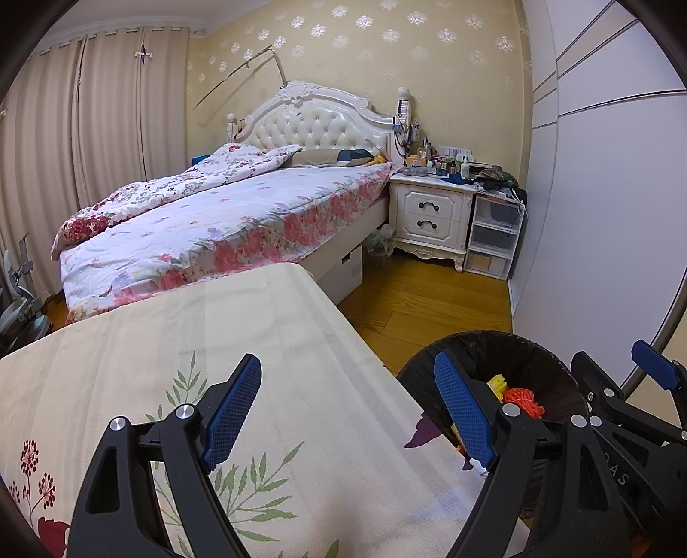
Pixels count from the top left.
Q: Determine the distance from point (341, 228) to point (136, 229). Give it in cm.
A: 82.5 centimeters
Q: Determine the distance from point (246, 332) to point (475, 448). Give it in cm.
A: 24.4 centimeters
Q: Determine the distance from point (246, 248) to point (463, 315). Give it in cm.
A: 107.2 centimeters
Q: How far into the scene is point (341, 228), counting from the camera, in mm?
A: 1088 millimeters
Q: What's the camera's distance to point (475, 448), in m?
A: 0.068 meters
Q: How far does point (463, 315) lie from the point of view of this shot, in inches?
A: 49.4 inches
